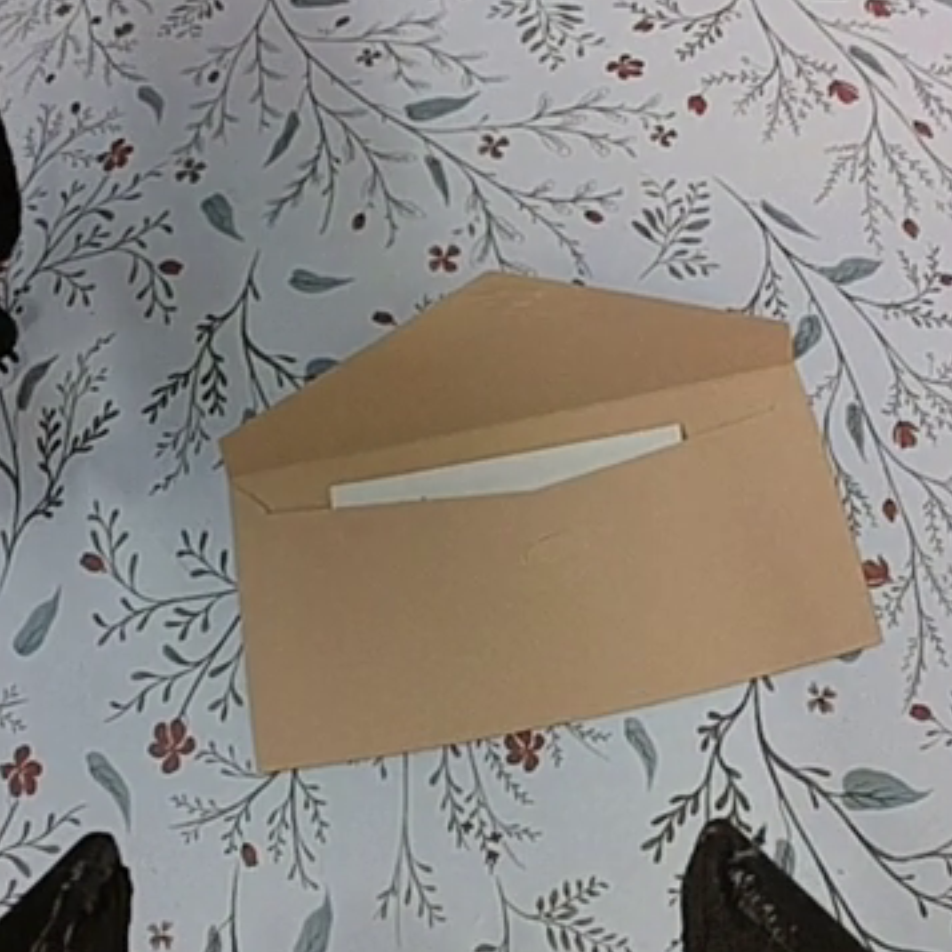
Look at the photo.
To face the floral cloth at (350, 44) head-on, the hand should translate 2 cm left and 7 cm up.
I need to move sideways to line up with the envelope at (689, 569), and the move is 10 cm right.
The approach depth from the fingertips to the envelope is about 18 cm.
Counting only the direction the gripper points, the floral cloth is ahead of the jaw tips by 41 cm.
